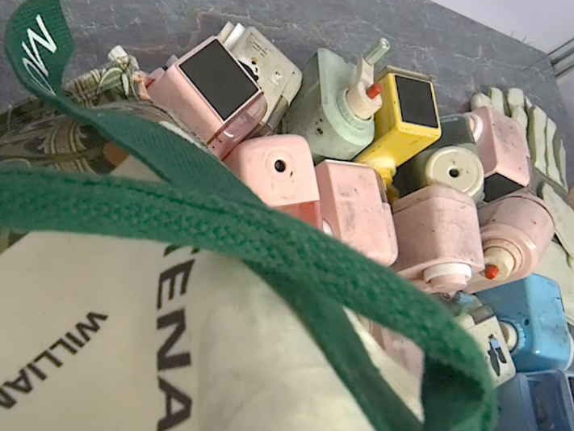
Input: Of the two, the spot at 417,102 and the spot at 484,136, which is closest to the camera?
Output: spot at 417,102
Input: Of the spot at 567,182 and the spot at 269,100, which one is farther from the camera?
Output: spot at 567,182
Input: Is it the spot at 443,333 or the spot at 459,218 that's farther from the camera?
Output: spot at 459,218
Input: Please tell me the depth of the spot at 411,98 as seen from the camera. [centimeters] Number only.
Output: 46.2
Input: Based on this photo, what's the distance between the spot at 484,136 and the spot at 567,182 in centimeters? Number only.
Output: 28.7
